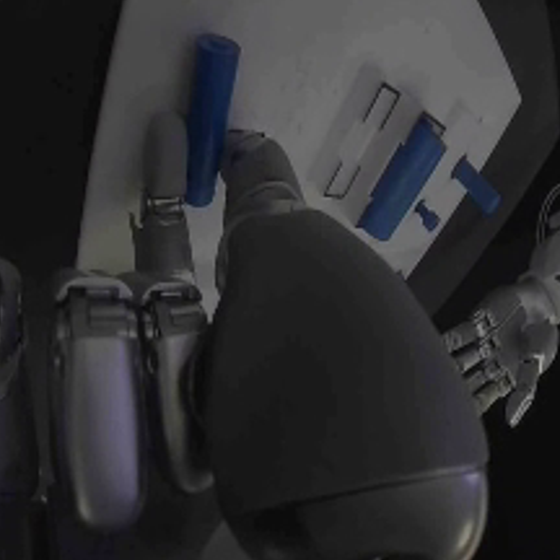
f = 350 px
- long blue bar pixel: (213, 117)
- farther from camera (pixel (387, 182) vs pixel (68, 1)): pixel (387, 182)
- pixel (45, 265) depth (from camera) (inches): 5
